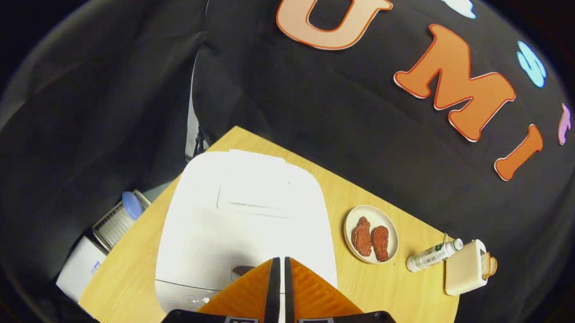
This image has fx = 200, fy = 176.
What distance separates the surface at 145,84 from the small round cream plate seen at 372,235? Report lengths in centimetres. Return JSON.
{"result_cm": 92.3}
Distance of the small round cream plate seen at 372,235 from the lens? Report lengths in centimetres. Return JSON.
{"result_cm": 50.4}
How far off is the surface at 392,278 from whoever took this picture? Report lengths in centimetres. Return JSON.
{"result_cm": 41.3}
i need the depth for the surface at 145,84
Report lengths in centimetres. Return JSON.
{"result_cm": 52.2}
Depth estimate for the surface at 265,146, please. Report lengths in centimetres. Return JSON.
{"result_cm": 69.6}
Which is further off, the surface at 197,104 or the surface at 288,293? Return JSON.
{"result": "surface at 197,104"}
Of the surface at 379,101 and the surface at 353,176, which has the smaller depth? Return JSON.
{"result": "surface at 379,101"}
